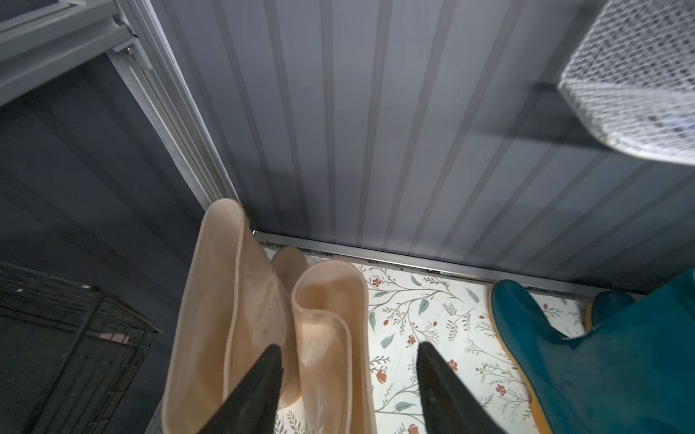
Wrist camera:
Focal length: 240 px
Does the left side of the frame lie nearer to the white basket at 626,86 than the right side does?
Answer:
No.
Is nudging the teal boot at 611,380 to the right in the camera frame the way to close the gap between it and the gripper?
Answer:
No.
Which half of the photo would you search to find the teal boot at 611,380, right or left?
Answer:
Right.
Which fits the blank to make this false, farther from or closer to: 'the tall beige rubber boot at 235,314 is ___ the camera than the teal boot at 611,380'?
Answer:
Farther from.
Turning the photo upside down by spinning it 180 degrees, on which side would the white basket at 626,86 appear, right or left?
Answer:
Left.
